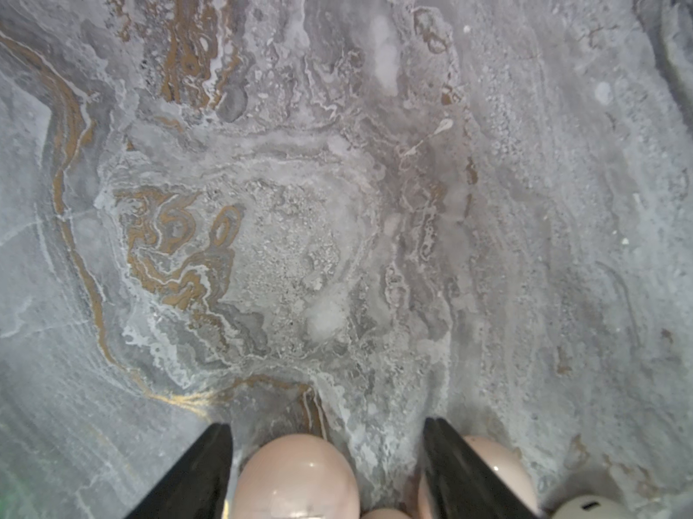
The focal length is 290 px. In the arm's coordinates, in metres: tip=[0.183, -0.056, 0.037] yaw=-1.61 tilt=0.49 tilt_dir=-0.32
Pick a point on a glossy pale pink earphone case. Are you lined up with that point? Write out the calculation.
Glossy pale pink earphone case: at (297, 477)
Going straight down, the gripper lands at: (317, 391)
Error right in the image ~ -0.009 m
Error up in the image ~ -0.024 m
Image right, in the arm's axes = (cos(yaw), sin(yaw)) = (cos(-1.61), sin(-1.61)) = (-0.039, -0.999)
Image up, in the arm's axes = (-sin(yaw), cos(yaw)) = (0.999, -0.039)
Move = error right * image right + error up * image up = -0.009 * (-0.039, -0.999) + (-0.024) * (0.999, -0.039) = (-0.024, 0.010) m
Goal = tip + move = (0.183, -0.056) + (-0.024, 0.010) = (0.159, -0.046) m
Length of the move = sqrt((-0.024)**2 + 0.010**2) = 0.026 m
Lined up (within 0.02 m)? 0.026 >= 0.02, so no
